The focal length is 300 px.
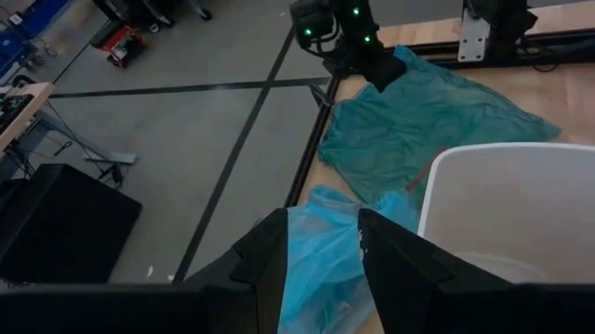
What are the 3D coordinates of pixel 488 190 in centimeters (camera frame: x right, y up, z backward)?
(19.6, -2.2, -31.0)

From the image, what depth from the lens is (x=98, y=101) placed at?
315.0cm

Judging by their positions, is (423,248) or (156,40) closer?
(423,248)

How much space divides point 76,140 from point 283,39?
70.09 inches

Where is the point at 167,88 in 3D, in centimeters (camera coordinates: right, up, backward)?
(-121.9, 75.3, -277.1)

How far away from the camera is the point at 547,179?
0.280 m

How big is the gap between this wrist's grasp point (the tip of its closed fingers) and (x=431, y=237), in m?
0.223

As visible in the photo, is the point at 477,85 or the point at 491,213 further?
the point at 477,85

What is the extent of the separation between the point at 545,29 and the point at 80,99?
13.313 ft

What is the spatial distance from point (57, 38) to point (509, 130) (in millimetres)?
6031

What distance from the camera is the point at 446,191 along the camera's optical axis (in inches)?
11.97

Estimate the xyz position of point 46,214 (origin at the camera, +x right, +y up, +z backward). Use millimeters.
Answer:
(-1314, -234, -1542)

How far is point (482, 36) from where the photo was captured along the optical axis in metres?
0.667

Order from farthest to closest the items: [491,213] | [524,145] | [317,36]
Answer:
1. [317,36]
2. [491,213]
3. [524,145]

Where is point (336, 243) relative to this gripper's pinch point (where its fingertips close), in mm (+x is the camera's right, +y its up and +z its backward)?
(40, -82, -301)

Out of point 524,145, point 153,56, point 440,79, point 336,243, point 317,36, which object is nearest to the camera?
point 524,145

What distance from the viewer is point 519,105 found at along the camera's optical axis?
58.4 cm

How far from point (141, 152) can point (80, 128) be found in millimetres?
1140

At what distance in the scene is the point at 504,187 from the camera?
0.302 metres

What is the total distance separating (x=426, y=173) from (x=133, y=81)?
335.9 cm

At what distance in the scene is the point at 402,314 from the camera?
0.074 m

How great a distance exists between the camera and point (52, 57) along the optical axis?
4.427 m

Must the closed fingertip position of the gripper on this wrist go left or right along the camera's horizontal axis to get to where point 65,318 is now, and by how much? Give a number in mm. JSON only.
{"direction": "left", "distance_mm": 38}

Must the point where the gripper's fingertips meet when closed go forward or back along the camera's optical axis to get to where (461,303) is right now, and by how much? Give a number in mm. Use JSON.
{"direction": "back", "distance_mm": 58}

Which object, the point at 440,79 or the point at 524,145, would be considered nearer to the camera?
the point at 524,145

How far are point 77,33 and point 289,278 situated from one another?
5565 millimetres

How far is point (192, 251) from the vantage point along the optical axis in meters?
1.724
